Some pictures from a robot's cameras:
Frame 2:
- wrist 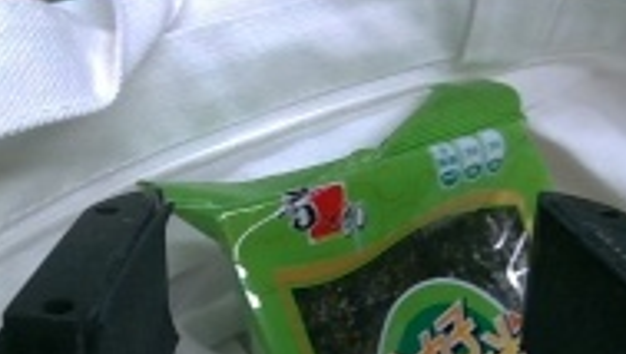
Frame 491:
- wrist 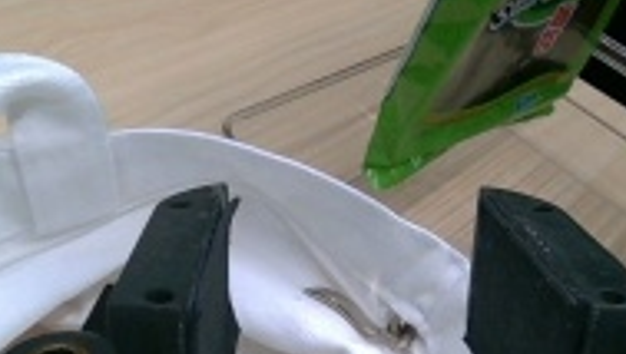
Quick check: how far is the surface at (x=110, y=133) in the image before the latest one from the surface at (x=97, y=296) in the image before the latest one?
That's roughly 8.9 centimeters.
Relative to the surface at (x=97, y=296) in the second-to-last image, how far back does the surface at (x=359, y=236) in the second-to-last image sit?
The surface at (x=359, y=236) in the second-to-last image is 8.4 centimeters farther back.
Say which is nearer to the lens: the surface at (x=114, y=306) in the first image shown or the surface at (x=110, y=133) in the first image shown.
The surface at (x=114, y=306) in the first image shown, by the look of it.
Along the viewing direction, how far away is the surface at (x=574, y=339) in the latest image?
Approximately 7.9 centimeters.
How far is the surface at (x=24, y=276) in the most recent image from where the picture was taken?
Close to 19.0 centimeters.
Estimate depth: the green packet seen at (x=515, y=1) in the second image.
I'd estimate 22.3 centimeters.
